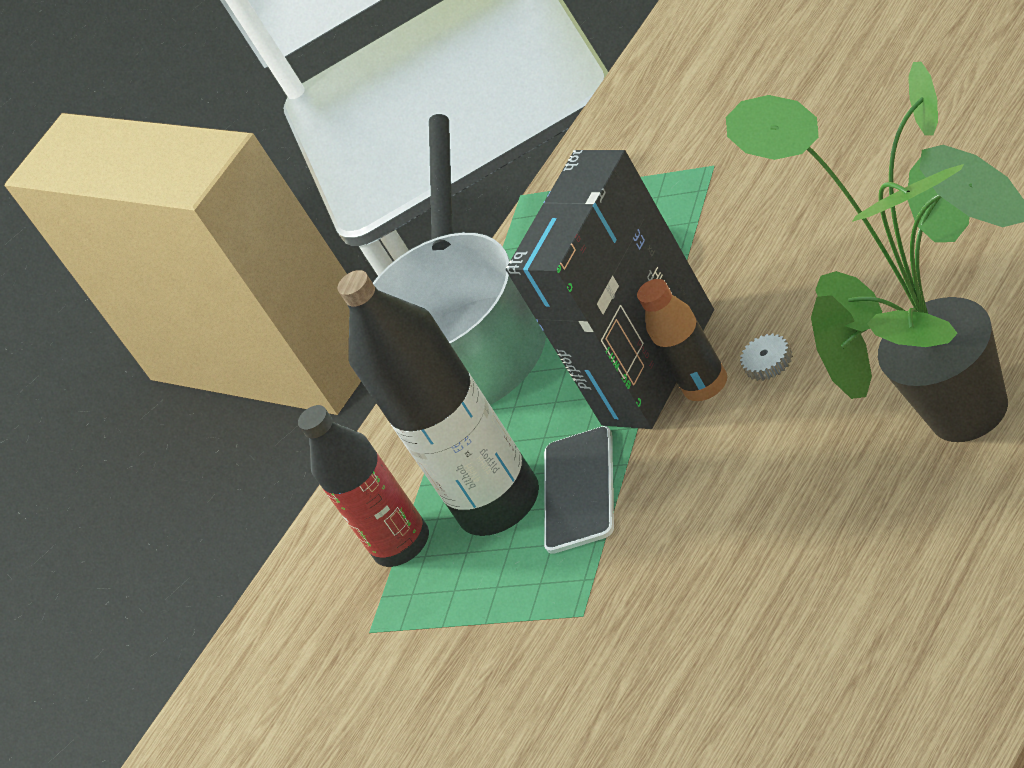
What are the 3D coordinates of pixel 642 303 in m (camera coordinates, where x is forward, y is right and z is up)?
(2.783, 0.122, 0.075)

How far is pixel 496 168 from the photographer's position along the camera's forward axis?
4.139 metres

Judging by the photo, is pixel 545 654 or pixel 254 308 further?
pixel 254 308

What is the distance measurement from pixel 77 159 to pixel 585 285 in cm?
198.0

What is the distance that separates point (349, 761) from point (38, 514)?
85.21 inches

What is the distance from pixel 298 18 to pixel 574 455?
1670mm

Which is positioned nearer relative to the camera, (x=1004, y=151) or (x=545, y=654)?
(x=545, y=654)

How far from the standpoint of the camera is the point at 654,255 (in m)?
2.842

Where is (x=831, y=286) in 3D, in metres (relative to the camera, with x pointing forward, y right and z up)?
(2.624, 0.282, 0.086)

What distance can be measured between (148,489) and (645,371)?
6.609 feet

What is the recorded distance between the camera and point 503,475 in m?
2.816

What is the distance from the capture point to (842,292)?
261.7cm

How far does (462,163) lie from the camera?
13.591 feet

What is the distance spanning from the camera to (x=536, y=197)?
125.32 inches

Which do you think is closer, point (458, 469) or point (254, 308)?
point (458, 469)

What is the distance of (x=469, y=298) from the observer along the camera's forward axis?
10.165 feet

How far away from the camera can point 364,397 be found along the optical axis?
464.1 cm

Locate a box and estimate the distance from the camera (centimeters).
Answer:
[601,282], 277.3 centimeters
